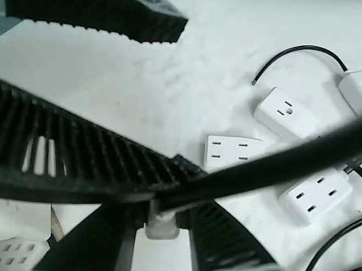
Tell me how far into the scene pixel (x=210, y=13) sits, measured from the camera.
Answer:
35.4 cm
Which one is more distant from the lens: pixel (x=193, y=187) or pixel (x=3, y=55)?
Answer:
pixel (x=3, y=55)
How far away does pixel (x=267, y=44) sit from the point where this was shot?
Answer:
33.1 cm
Is the plug seen at (x=160, y=233) at less than 8.3 cm from the camera? Return a boolean.
Answer:
false
How far is the plug seen at (x=160, y=233) from pixel (x=3, y=55)?
Answer:
28.8 cm
Could you estimate how far pixel (x=237, y=108) is from the camera?
Answer:
28.6 cm
Please report the distance between the lens and pixel (x=330, y=8).
Answer:
36.2 cm
At what distance from the camera does pixel (x=358, y=191) appear?
Answer:
24.9 cm
